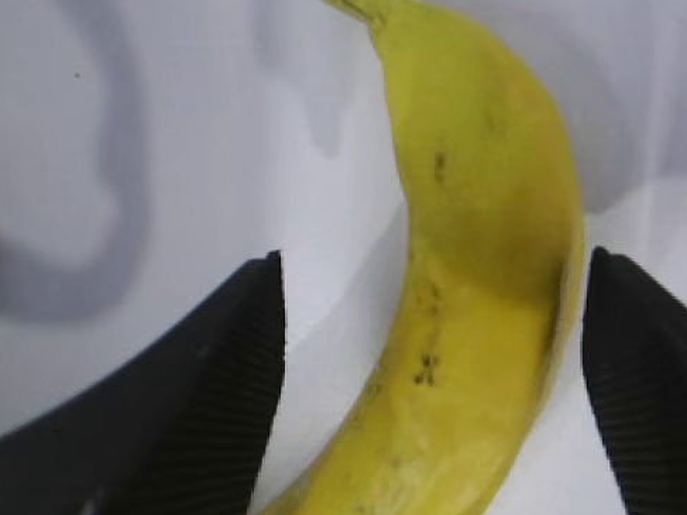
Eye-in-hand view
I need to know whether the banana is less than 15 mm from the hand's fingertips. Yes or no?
No
